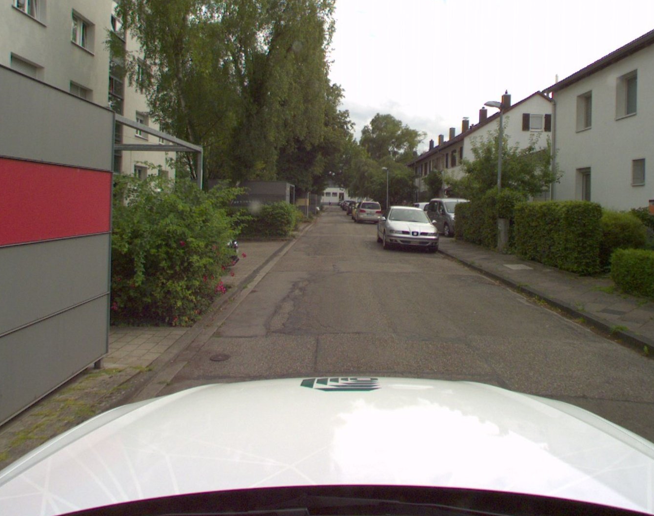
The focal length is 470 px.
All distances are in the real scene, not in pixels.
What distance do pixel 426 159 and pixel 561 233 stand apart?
3674 cm

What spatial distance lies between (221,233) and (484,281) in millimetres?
5459

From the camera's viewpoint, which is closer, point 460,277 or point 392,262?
point 460,277

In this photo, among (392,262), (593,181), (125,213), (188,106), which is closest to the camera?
(125,213)

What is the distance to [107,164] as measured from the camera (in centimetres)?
419

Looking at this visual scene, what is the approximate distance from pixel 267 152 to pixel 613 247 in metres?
11.8

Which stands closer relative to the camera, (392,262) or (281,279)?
(281,279)

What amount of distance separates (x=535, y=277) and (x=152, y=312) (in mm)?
7254

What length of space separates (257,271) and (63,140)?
6955 millimetres

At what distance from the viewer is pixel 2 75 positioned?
2.81m

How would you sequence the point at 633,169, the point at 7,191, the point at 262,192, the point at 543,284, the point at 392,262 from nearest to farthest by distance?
the point at 7,191 < the point at 543,284 < the point at 392,262 < the point at 633,169 < the point at 262,192

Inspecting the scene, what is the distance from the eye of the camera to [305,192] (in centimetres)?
3479

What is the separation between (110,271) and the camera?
4.43 meters

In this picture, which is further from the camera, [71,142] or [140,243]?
[140,243]

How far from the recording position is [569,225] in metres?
9.93

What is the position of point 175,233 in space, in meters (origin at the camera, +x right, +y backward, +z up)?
(-1.93, -6.07, 0.32)

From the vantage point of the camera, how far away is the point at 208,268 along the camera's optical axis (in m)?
6.75

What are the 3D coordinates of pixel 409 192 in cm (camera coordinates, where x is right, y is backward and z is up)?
(795, -4514, 638)

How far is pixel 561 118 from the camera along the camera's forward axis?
17.9 m

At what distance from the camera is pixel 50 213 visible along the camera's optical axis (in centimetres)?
344

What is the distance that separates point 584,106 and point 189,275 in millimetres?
16267

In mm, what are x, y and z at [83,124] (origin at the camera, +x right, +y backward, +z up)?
(-1966, -3736, 1067)

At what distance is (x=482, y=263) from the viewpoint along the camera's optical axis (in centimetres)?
1182
